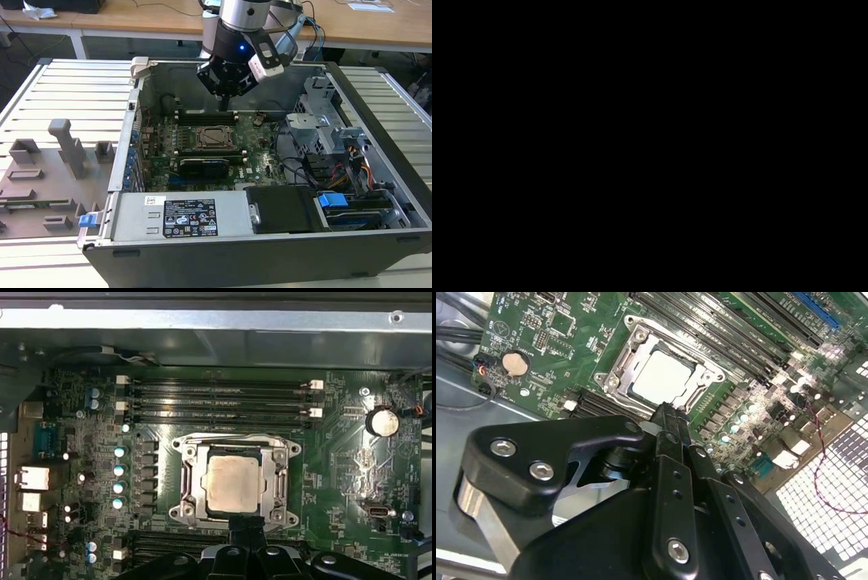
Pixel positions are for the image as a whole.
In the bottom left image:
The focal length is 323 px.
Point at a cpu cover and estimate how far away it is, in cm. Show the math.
Position in the image: (269, 477)
Edge pixels: (181, 480), (287, 483)
Span in pixels = √((287 - 181)² + (483 - 480)²) = 106 px
Physical span ≈ 8.3 cm
Depth = focal length × physical span / span in pixels = 323 × 8.3 / 106 = 25.3 cm
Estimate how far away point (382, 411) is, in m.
0.24
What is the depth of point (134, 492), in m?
0.26
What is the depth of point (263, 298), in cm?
10.6
